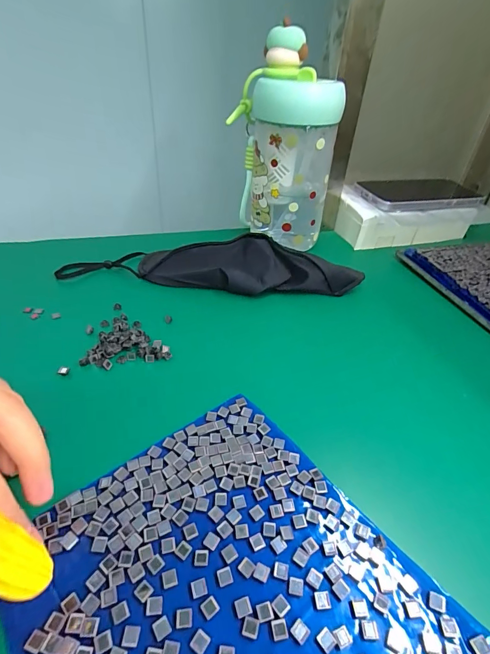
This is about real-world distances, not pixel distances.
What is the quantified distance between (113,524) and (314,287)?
24.4 centimetres

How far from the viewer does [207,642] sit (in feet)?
0.447

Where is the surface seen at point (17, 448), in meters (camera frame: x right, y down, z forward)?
(-0.093, 0.050, 0.142)

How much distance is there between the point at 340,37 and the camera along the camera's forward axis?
31.9 centimetres

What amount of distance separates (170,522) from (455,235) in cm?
46.1

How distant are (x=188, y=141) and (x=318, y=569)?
1.811ft

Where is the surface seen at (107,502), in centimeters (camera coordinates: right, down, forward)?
(-6.9, 8.8, 17.4)

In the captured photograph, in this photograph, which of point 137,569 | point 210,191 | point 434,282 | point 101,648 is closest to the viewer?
point 101,648

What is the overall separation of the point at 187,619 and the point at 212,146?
579 millimetres

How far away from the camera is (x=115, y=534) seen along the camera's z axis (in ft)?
0.536

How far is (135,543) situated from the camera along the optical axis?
6.36 inches

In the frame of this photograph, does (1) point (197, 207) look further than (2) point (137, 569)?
Yes

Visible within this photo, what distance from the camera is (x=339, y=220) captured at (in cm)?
44.0

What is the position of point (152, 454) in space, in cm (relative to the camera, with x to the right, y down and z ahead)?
(-5.2, 7.2, 19.6)

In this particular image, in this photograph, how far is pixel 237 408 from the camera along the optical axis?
0.727 ft

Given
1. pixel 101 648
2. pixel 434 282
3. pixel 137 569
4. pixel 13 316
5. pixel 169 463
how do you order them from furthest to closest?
pixel 434 282 > pixel 13 316 > pixel 169 463 > pixel 137 569 > pixel 101 648

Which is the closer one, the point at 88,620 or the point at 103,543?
the point at 88,620

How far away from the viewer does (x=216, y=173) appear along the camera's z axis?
641mm

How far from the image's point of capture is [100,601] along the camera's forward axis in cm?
14.4

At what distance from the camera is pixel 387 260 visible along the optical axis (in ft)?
1.349

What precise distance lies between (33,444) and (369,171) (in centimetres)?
47.2

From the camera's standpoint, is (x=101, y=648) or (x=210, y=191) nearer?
(x=101, y=648)

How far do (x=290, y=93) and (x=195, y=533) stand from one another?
0.335 meters
